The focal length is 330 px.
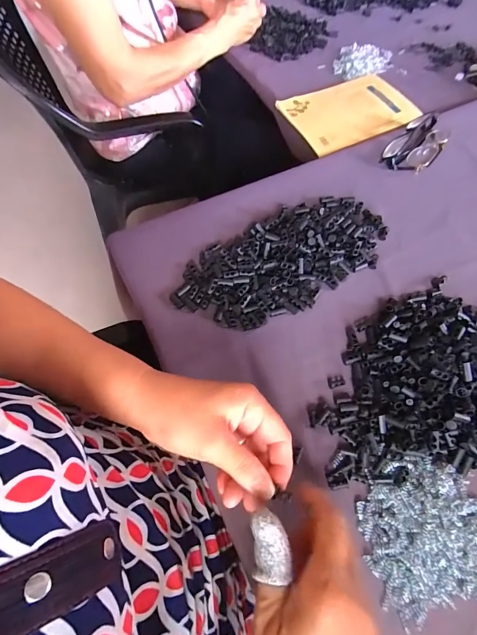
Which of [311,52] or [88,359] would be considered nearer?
[88,359]

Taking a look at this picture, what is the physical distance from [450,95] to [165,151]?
569mm

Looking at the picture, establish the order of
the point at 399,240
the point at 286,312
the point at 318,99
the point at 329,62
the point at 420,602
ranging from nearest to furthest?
1. the point at 420,602
2. the point at 286,312
3. the point at 399,240
4. the point at 318,99
5. the point at 329,62

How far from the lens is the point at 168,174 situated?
0.749 meters

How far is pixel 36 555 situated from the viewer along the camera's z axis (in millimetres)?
154

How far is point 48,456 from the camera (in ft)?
0.580

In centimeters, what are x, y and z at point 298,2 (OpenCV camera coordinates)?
(14.0, -73.2, 77.2)

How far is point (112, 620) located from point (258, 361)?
23.4 centimetres

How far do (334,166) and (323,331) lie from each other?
266 millimetres

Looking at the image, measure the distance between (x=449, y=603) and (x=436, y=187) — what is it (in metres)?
0.479

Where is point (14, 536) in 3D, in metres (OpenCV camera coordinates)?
(-0.103, 0.101, 0.153)

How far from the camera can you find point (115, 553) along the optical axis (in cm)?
18.6

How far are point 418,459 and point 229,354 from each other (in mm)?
208

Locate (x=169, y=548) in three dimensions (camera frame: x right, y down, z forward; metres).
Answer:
(-0.050, 0.166, 0.239)

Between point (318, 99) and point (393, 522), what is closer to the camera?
point (393, 522)

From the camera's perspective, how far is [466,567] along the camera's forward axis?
0.272 meters

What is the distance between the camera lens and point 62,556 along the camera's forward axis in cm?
16.0

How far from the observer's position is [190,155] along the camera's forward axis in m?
0.712

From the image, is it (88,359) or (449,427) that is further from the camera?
(449,427)

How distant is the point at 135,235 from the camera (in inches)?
16.55

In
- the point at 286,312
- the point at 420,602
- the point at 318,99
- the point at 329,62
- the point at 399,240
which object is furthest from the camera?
the point at 329,62

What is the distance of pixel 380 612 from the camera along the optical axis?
0.864ft

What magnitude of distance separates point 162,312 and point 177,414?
0.569ft
